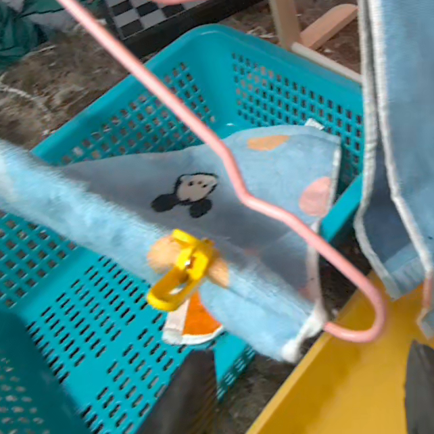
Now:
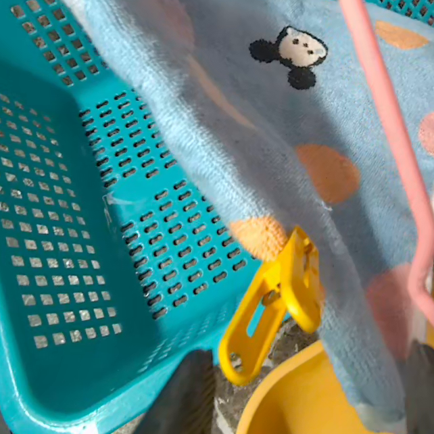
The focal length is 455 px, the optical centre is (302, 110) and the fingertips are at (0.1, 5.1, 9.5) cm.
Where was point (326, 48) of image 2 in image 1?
[216, 177]
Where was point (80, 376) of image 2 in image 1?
out of view
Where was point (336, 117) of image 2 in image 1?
[234, 218]
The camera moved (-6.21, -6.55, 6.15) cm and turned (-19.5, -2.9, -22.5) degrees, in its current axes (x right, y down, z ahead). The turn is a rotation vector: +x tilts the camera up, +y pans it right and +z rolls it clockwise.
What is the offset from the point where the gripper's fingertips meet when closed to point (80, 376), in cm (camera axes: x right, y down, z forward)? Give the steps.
Same point in image 1: out of view, so can't triangulate
Depth by eye ≈ 22.9 cm
Right of the camera ≈ -11.3 cm
Down from the camera ≈ 12.5 cm
Offset = (right, down, depth) - fingertips = (-11.3, 12.5, 22.9) - (0.1, 5.1, 9.5) = (-11.4, 7.4, 13.4) cm
Between the fingers? no
